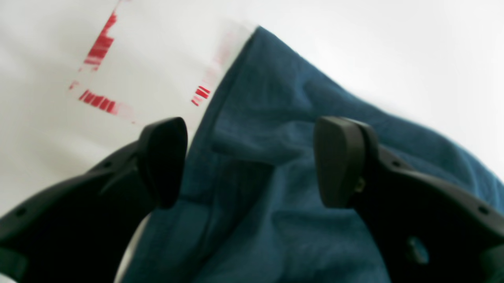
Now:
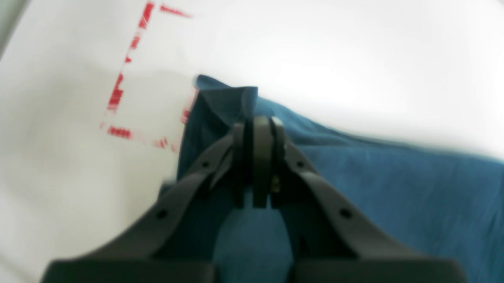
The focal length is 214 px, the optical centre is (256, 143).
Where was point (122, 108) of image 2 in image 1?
[107, 65]
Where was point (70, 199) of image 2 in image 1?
[9, 188]
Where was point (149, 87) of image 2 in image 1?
[152, 43]
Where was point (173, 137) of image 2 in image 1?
hidden
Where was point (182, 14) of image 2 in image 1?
out of view
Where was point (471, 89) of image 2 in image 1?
out of view
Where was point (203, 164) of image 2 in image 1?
on the gripper
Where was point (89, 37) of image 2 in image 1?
out of view
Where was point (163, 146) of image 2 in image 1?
hidden
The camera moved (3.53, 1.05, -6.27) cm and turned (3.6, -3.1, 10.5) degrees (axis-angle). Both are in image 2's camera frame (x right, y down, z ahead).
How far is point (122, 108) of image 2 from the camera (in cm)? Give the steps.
In image 1: (107, 65)
Lens distortion: small
With the camera's turn undone = (107, 65) rotated by (-3.6, 3.1, -10.5) degrees = (116, 108)
Disparity in x = 116 − 122 = -6 px, too small to triangulate
Estimated depth ≈ 22.0 cm
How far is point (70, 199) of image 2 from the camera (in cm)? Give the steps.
In image 1: (9, 188)
Lens distortion: too large to triangulate
Estimated depth ≈ 19.8 cm
